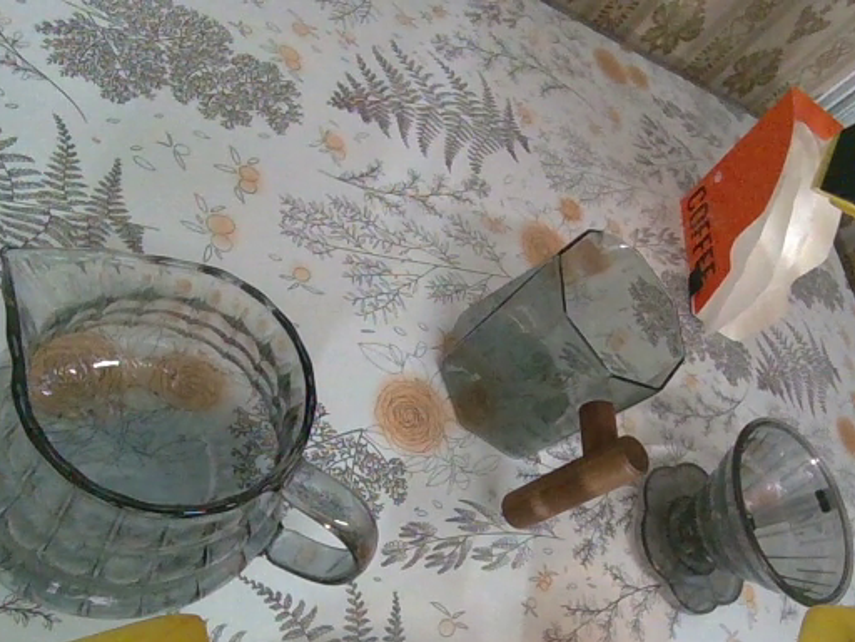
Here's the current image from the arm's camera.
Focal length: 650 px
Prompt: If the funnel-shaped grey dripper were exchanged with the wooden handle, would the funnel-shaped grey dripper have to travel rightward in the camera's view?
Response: no

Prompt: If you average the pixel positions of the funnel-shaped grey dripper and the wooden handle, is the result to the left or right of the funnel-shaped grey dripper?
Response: left

